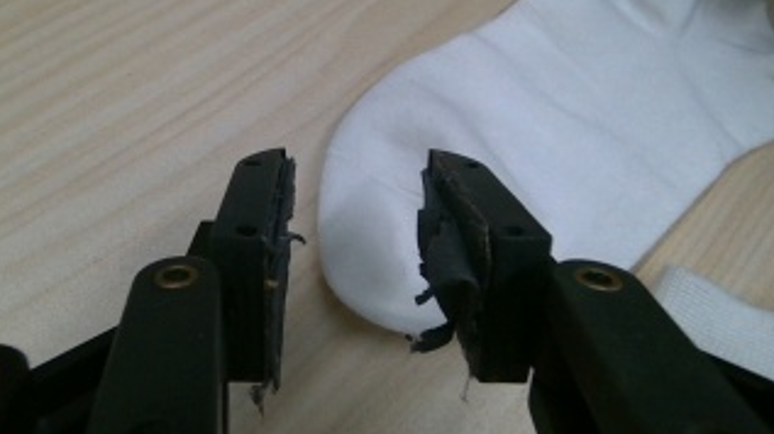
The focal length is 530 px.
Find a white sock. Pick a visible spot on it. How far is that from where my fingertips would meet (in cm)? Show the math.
Where the fingertips would meet: pixel (360, 198), depth ≈ 11.2 cm
White sock: pixel (631, 76), depth ≈ 17.6 cm
Forward = object depth - fingertip depth = 17.6 - 11.2 = 6.4 cm
Right of the fingertips ≈ 9.7 cm
Down from the fingertips ≈ -3.7 cm
Distance = sqrt(forward^2 + right^2 + down^2) = sqrt(6.4^2 + 9.7^2 + (-3.7)^2) = 12.2 cm
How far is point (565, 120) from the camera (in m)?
0.163
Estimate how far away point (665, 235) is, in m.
0.147
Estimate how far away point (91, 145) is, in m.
0.139
